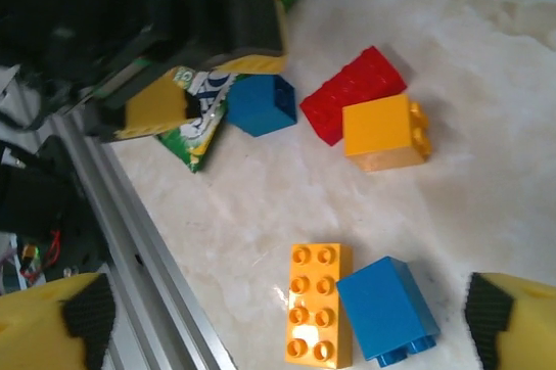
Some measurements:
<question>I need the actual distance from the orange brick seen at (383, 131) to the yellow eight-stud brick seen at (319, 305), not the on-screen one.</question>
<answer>A string stretched from the orange brick seen at (383, 131) to the yellow eight-stud brick seen at (319, 305) would measure 10.1 cm.</answer>
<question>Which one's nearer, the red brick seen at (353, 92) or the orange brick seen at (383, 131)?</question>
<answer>Of the red brick seen at (353, 92) and the orange brick seen at (383, 131), the camera is closer to the orange brick.</answer>
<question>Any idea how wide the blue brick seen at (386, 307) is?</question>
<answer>Measured across, the blue brick seen at (386, 307) comes to 4.0 cm.</answer>
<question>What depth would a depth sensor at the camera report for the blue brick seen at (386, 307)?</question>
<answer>From the viewpoint of this photo, the blue brick seen at (386, 307) is 18.8 cm away.</answer>
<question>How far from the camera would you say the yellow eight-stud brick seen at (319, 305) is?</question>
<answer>The yellow eight-stud brick seen at (319, 305) has a depth from the camera of 21.8 cm.</answer>
